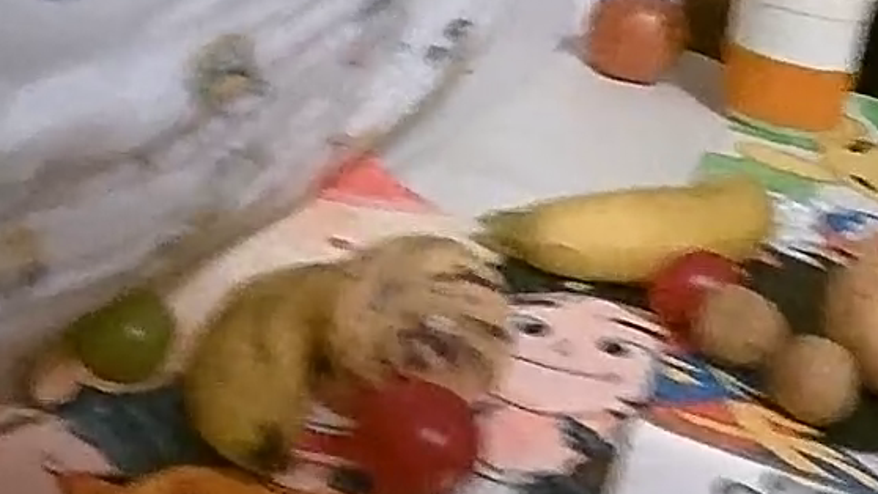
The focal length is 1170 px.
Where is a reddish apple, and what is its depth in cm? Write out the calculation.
Position in the image: (634, 32)
Endpoints: (586, 20), (682, 50)
Span in pixels = √((682 − 586)² + (50 − 20)²) = 101 px
Actual span ≈ 6.3 cm
Distance from the camera = focal length × actual span ÷ span in pixels = 1170 × 6.3 ÷ 101 = 73.0 cm
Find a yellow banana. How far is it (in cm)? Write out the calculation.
Position in the image: (627, 228)
Endpoints: (625, 188), (637, 288)
Span in pixels = √((637 − 625)² + (288 − 188)²) = 101 px
Actual span ≈ 3.7 cm
Distance from the camera = focal length × actual span ÷ span in pixels = 1170 × 3.7 ÷ 101 = 42.9 cm
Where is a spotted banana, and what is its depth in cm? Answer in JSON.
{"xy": [269, 357], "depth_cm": 28.2}
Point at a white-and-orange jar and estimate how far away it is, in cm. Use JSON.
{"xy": [800, 41], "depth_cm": 64.1}
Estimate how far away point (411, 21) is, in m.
0.42
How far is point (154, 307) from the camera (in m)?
0.31
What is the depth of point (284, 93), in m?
0.32
